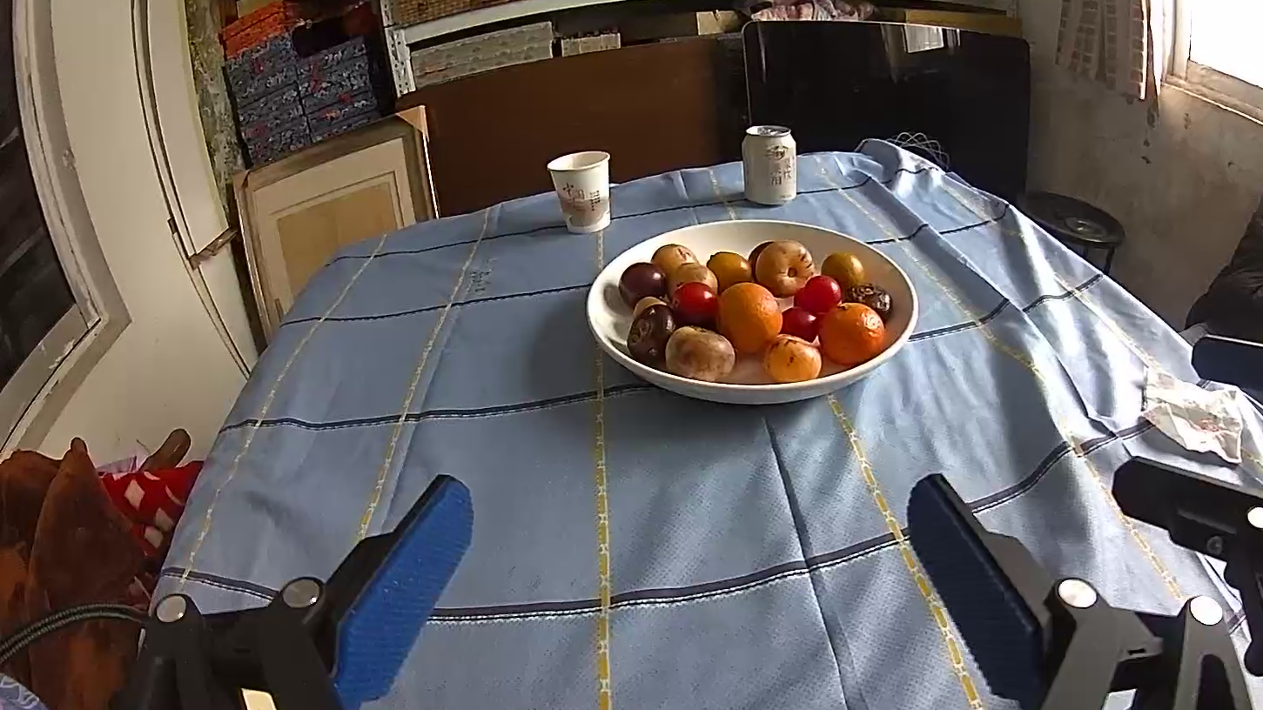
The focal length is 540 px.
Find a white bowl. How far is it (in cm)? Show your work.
Position in the image: (607, 311)
Edges: (587, 312), (917, 312)
Apparent span = 917 - 587 = 330 px
Real span: about 25.0 cm
Distance from the camera = focal length * real span / apparent span = 540 * 25.0 / 330 = 40.9 cm
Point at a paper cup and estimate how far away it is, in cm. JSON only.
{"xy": [582, 173], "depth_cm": 57.6}
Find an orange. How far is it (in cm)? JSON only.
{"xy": [853, 330], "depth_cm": 35.0}
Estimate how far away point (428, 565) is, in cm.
8.8
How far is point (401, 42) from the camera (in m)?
1.127
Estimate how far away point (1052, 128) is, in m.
1.379
